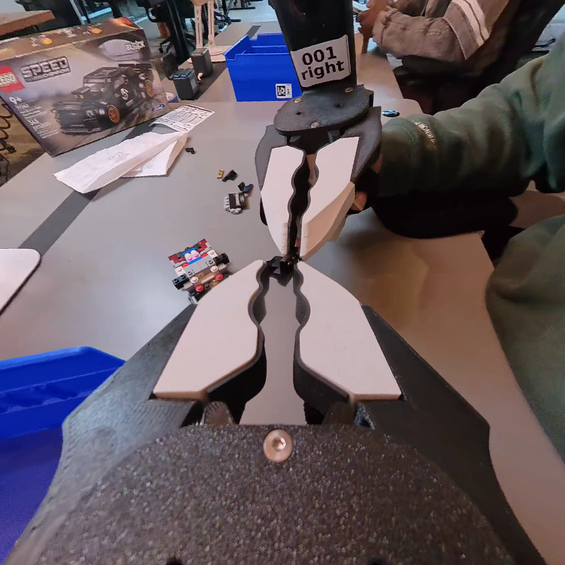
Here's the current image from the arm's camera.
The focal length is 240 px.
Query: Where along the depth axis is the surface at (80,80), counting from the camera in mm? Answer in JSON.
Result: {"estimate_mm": 425}
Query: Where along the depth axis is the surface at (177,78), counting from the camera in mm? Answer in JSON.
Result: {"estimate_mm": 646}
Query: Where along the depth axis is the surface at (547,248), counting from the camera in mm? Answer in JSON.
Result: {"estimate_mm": 205}
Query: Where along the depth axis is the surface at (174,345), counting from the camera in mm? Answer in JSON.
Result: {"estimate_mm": 75}
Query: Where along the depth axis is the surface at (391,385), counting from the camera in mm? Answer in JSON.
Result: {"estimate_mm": 65}
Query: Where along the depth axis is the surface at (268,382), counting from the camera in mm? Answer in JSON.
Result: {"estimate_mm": 212}
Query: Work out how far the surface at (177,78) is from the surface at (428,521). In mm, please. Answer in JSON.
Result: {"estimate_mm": 907}
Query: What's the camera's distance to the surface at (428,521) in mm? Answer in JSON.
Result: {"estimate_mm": 40}
